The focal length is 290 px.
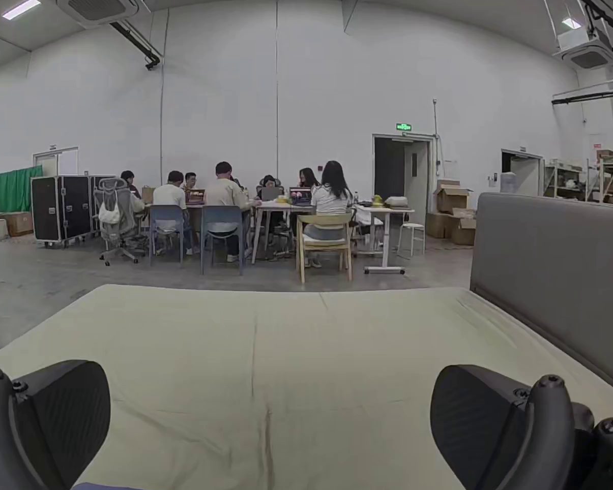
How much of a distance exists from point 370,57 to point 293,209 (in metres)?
4.579

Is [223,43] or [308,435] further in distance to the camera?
[223,43]

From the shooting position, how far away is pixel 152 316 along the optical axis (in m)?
1.041

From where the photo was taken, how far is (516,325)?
968 mm

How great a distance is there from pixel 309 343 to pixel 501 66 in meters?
8.828

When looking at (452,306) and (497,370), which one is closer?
(497,370)

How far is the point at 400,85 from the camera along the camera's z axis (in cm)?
567.9

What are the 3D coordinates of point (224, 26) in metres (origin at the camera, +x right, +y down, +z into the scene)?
(-1.713, -4.866, 5.028)

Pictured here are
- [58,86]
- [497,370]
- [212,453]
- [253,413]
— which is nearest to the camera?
[212,453]

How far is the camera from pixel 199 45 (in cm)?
506.6

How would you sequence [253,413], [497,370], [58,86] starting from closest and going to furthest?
1. [253,413]
2. [497,370]
3. [58,86]

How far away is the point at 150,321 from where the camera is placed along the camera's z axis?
997 millimetres

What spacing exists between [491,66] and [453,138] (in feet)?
8.621

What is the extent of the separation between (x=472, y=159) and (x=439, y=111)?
1.438 metres

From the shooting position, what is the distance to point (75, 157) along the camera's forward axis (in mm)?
5249

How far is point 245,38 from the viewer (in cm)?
514.7

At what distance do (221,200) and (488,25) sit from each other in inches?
325.15

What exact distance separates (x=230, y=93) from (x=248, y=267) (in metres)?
4.044

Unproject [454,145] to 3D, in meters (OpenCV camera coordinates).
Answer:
(3.559, -2.294, 6.090)

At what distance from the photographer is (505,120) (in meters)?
6.096

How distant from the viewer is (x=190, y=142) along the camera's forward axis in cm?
552.1

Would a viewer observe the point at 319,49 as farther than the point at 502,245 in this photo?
Yes

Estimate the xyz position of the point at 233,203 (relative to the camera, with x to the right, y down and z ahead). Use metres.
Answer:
(-0.813, -0.461, 3.128)
